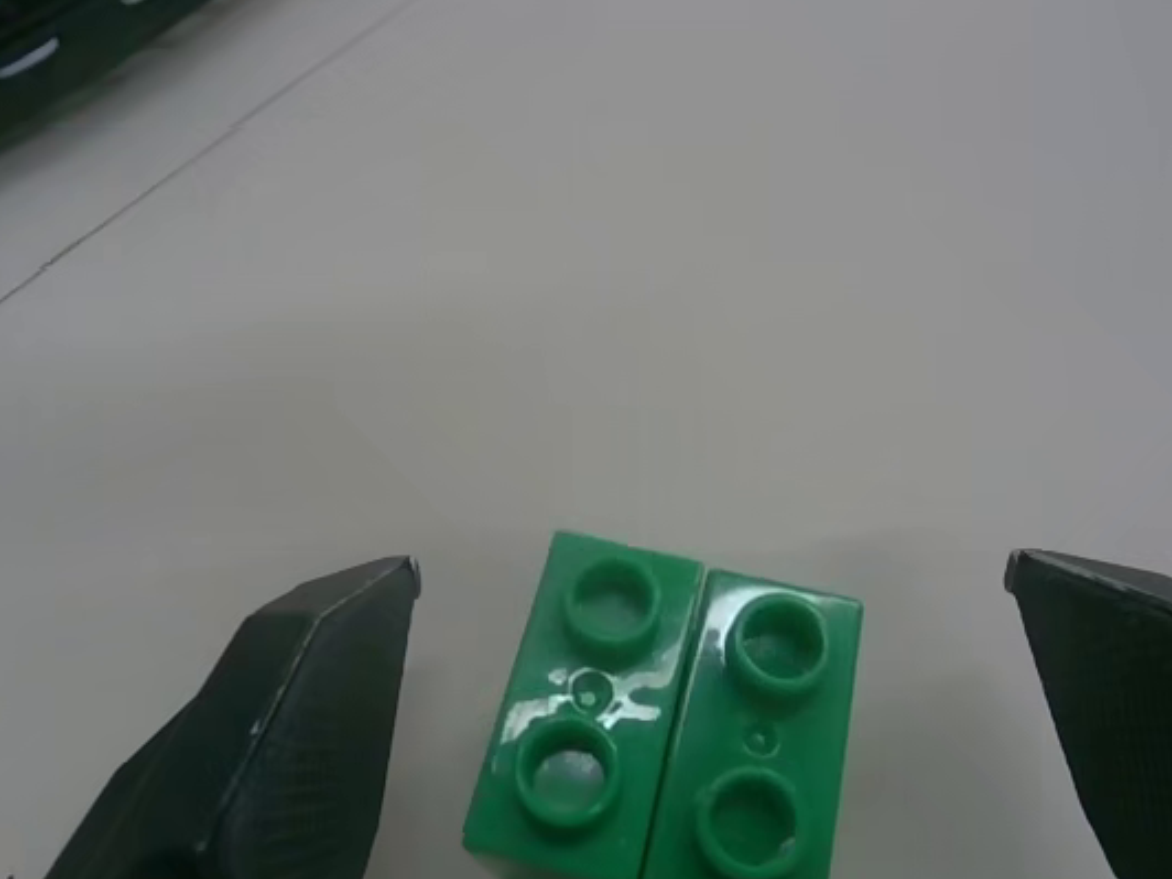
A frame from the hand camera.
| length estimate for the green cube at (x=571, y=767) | 3 cm |
